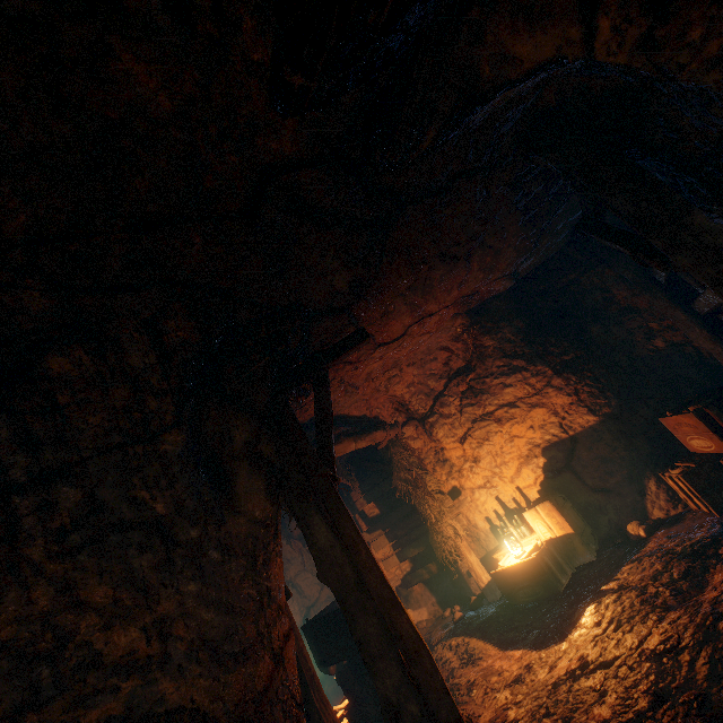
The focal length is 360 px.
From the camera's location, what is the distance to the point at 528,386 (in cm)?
699

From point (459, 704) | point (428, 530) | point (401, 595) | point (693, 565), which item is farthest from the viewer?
point (401, 595)

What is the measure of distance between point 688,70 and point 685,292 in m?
5.21

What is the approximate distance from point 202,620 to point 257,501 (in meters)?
1.12

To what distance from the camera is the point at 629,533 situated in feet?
18.2

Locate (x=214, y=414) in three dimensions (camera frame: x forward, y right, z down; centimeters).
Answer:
(371, -151, 54)

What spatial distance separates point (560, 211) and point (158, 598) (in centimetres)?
688

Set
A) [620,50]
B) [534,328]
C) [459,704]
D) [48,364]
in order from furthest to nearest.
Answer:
[534,328], [459,704], [48,364], [620,50]

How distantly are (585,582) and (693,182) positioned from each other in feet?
18.1

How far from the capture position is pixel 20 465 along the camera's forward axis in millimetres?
2758

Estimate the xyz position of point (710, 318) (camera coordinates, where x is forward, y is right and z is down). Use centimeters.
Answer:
(543, 523, -65)

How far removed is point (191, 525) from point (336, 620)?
4.20 meters

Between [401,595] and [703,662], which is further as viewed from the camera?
[401,595]

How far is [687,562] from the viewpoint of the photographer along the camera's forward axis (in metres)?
4.12

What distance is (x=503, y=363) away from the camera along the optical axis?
717 centimetres

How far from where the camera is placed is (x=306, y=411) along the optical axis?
644cm

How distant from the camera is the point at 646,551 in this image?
4852 millimetres

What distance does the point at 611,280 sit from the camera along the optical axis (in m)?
6.49

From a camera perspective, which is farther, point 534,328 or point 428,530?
point 428,530

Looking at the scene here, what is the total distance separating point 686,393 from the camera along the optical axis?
19.4 feet

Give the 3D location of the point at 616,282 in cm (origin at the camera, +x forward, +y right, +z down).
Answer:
(645, 454, -140)

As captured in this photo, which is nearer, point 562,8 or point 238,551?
point 562,8

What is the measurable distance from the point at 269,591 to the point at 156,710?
1.17m
